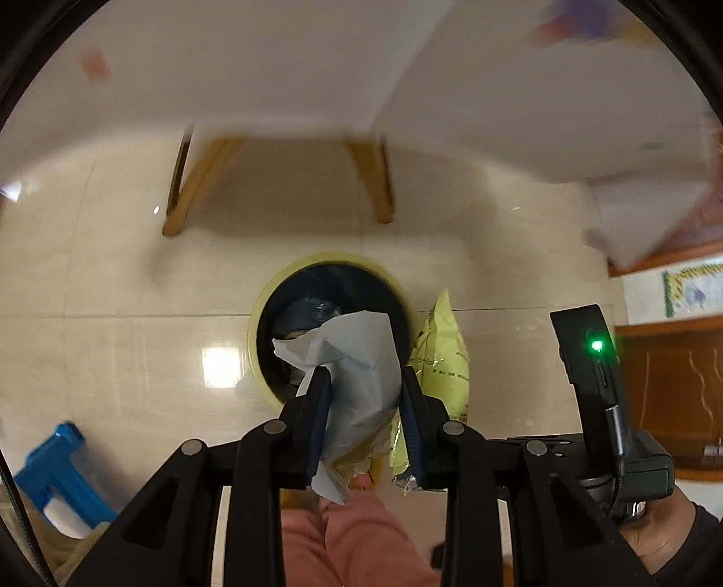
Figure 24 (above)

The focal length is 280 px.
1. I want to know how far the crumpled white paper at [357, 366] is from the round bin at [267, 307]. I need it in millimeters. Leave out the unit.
276
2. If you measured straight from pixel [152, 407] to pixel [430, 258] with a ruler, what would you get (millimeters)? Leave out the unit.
748
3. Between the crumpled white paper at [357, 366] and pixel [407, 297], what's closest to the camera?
crumpled white paper at [357, 366]
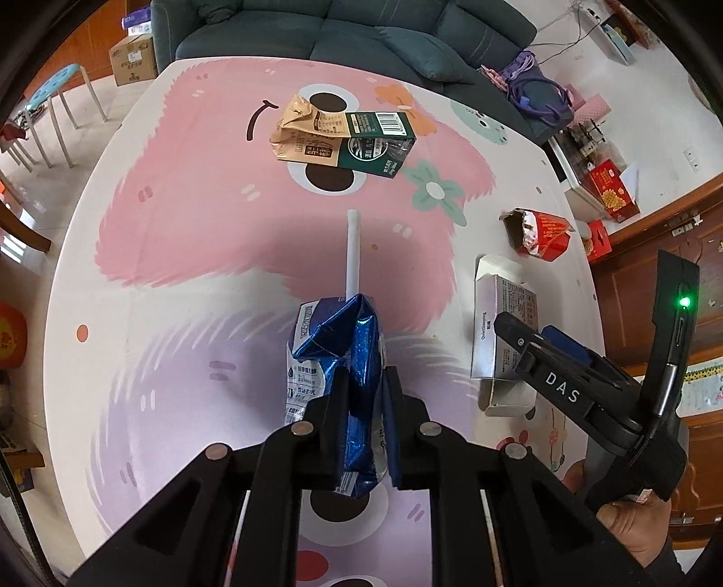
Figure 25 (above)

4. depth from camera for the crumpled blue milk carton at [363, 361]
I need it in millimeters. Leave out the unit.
110
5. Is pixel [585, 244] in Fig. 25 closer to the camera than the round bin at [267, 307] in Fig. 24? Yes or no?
No.
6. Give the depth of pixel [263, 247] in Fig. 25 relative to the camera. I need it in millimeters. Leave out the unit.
176
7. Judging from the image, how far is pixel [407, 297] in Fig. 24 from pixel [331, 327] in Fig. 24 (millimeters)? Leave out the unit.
284
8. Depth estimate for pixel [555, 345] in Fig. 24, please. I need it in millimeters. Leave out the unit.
819
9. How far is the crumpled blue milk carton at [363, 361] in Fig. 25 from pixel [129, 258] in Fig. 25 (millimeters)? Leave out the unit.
173
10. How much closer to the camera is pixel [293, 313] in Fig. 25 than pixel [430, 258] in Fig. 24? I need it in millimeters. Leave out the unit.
510
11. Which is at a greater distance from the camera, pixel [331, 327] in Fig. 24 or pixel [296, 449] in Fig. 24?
pixel [331, 327] in Fig. 24
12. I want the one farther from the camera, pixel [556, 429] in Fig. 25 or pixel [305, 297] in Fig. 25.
pixel [556, 429] in Fig. 25
